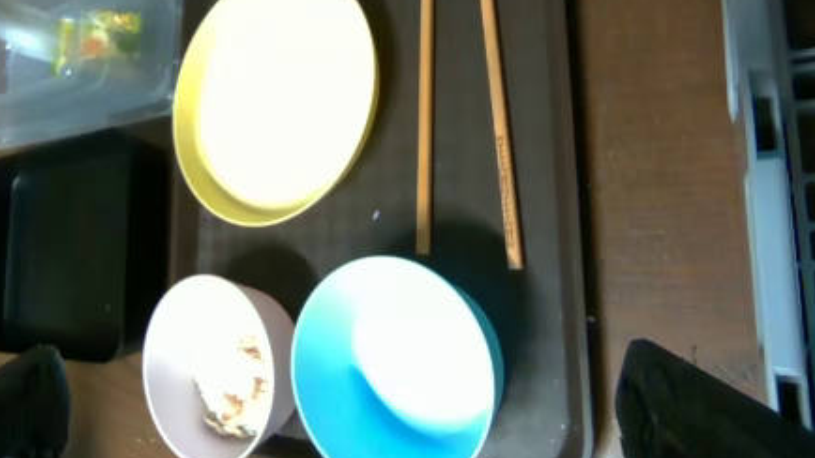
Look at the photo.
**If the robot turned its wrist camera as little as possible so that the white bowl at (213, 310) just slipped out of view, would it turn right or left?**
Right.

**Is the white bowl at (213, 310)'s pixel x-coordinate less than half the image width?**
Yes.

